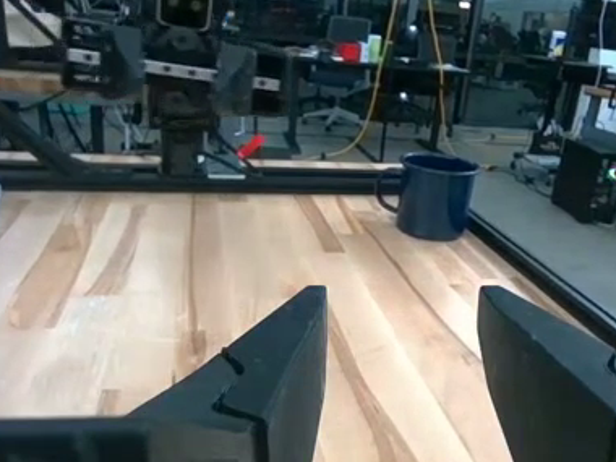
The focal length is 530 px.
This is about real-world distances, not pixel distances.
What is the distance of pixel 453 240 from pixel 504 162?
405.3 centimetres

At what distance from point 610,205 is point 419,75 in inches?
66.58

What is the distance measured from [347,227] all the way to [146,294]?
0.874 feet

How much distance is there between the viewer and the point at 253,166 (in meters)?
0.786

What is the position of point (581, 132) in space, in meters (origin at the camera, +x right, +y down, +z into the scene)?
(1.854, -0.672, 3.392)

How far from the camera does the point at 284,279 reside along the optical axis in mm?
524

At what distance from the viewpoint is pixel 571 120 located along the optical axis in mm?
3846

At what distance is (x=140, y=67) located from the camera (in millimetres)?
485

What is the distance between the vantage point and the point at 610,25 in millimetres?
3301

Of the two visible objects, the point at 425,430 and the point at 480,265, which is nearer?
the point at 425,430

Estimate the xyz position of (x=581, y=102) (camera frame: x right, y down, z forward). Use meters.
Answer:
(1.963, -0.922, 3.588)

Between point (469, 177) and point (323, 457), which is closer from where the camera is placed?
point (323, 457)

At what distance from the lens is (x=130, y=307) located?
1.513 ft

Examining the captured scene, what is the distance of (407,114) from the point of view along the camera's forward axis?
4.214 metres

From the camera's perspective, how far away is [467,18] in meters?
4.123

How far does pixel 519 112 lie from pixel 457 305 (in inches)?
177.92

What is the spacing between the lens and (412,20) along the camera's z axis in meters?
4.002

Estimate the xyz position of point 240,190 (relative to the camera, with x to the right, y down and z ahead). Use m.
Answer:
(-0.091, -0.057, 0.752)

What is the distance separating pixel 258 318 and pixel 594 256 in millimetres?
2707

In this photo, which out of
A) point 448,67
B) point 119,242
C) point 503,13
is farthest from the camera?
point 503,13

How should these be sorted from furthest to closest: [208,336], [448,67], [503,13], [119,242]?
[503,13]
[448,67]
[119,242]
[208,336]

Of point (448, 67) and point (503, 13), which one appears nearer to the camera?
point (448, 67)

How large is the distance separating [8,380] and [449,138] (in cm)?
482.5
